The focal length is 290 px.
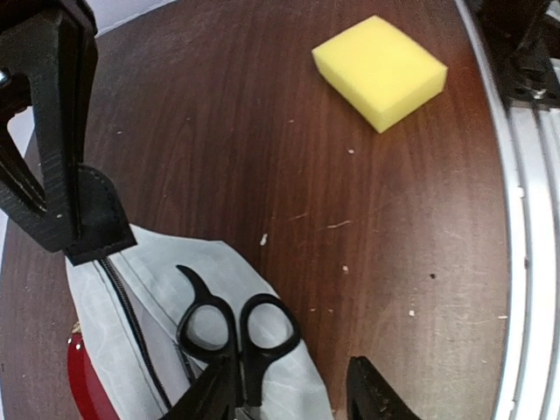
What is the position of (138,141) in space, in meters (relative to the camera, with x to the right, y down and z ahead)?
(-0.164, -0.085, 0.287)

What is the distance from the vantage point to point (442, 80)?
0.624 ft

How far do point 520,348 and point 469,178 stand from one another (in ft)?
0.428

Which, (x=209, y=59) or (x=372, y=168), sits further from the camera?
(x=209, y=59)

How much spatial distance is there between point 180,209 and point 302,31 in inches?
8.42

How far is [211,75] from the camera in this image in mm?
279

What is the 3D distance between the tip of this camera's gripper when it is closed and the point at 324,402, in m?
0.107

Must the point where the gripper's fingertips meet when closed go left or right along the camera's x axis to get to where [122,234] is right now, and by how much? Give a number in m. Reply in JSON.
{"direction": "left", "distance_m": 0.063}

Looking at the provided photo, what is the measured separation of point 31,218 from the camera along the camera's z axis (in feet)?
0.251

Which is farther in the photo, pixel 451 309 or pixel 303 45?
pixel 303 45

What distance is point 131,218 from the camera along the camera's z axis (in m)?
0.265

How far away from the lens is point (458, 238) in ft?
0.595

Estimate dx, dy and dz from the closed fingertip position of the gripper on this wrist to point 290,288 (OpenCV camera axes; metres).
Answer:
(0.000, -0.003, 0.114)

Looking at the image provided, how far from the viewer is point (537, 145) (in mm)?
174

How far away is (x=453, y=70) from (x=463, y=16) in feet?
0.282

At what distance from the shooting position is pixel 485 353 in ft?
0.516

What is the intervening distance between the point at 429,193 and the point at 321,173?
0.082 meters

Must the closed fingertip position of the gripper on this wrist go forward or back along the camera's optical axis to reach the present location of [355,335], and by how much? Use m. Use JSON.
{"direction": "forward", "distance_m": 0.094}

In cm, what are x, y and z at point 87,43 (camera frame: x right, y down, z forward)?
(-7.1, -6.2, 7.6)

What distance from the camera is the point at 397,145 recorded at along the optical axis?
20.8 centimetres

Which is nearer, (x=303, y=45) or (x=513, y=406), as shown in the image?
(x=513, y=406)

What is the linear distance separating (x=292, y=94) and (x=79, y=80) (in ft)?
0.636

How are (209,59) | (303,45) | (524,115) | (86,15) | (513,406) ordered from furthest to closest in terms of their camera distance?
(209,59), (303,45), (524,115), (513,406), (86,15)

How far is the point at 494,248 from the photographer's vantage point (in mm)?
172

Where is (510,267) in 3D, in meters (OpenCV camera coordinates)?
(0.156, 0.034, 0.165)

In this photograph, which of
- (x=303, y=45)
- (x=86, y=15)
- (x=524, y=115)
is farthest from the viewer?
(x=303, y=45)

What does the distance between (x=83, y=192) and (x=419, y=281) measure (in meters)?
0.195
